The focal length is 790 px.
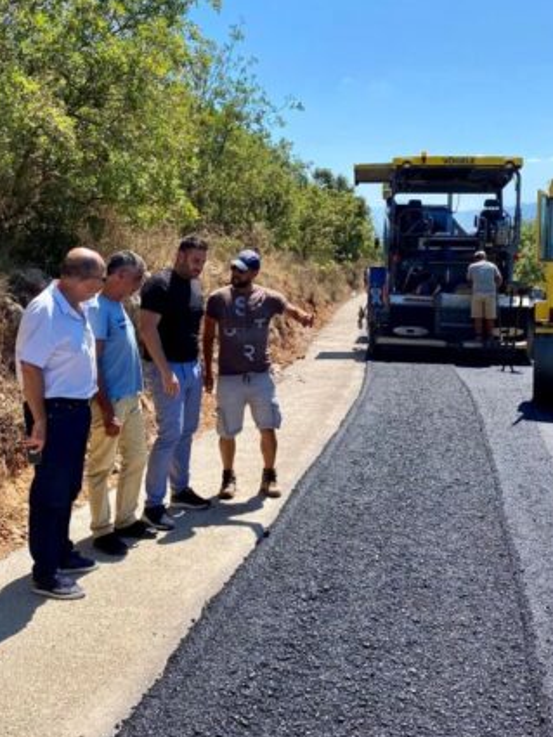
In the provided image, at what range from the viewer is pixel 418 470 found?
20.1 ft

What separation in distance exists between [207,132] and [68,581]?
13.4 metres

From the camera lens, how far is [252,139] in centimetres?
1794

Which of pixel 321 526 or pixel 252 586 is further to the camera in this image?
pixel 321 526

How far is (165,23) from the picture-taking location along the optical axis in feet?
25.7

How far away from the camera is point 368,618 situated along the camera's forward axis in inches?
145

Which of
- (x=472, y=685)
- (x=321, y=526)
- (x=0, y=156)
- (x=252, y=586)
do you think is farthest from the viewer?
(x=0, y=156)

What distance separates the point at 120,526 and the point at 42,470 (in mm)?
1050

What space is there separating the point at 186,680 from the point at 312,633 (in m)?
0.65

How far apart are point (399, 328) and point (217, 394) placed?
8.13 meters

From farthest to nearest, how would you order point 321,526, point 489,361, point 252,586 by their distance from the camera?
point 489,361 → point 321,526 → point 252,586

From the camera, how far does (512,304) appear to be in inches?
496

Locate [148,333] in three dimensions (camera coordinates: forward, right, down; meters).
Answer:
(4.71, -0.76, -0.21)

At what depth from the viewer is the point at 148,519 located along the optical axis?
494 cm

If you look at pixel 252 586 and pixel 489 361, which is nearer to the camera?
pixel 252 586

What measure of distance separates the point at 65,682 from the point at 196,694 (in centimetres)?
55

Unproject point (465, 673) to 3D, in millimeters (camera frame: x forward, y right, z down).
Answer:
(3212, 769, 1239)

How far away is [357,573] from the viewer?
419 cm

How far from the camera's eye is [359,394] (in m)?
9.55

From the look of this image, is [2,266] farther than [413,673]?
Yes

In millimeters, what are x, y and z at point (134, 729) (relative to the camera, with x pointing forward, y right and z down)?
(2849, -506, 1286)

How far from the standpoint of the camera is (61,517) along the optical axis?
12.8 feet

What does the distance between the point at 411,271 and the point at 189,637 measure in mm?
11012
